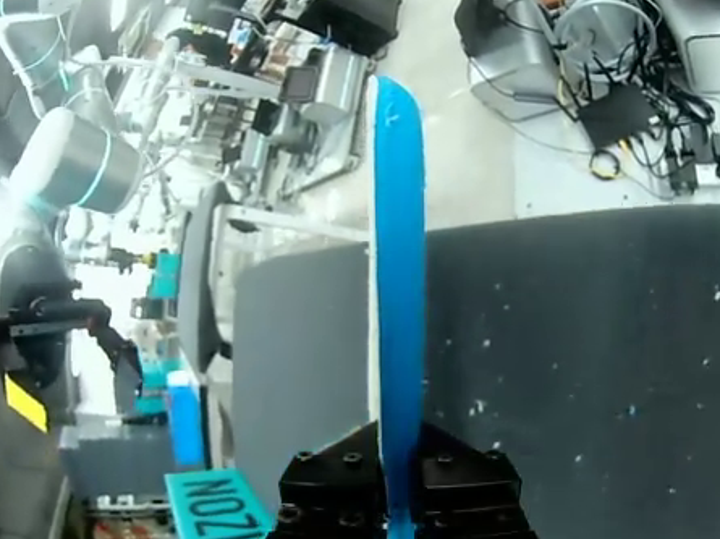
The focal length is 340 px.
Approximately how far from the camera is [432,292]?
0.217 m

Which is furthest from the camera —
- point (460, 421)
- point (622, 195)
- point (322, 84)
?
point (322, 84)

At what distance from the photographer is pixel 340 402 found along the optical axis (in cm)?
29.0

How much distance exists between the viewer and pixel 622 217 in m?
0.123

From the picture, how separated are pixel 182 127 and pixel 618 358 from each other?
3.882 meters

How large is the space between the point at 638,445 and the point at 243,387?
0.570 metres

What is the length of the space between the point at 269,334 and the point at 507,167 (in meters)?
0.885

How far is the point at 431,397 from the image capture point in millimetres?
204

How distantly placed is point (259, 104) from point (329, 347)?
2167 millimetres

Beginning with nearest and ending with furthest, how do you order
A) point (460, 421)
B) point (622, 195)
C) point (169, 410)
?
point (460, 421)
point (622, 195)
point (169, 410)

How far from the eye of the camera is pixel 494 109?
2.704 feet

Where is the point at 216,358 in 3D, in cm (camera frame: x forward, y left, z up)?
(119.5, 55.6, -32.4)

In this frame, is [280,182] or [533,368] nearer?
[533,368]

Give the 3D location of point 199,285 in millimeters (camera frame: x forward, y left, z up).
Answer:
(1148, 583, -47)

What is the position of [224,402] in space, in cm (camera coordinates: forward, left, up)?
(123.3, 56.2, -51.7)

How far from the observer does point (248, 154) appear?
9.380ft

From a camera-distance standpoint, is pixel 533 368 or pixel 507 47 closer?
pixel 533 368

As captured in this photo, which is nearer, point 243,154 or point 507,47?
point 507,47

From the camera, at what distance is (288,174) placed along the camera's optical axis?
238.5cm

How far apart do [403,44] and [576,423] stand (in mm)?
1979

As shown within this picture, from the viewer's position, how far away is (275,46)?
206.5 cm

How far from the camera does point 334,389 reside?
30.1 cm

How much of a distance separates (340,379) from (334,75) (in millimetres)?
1801
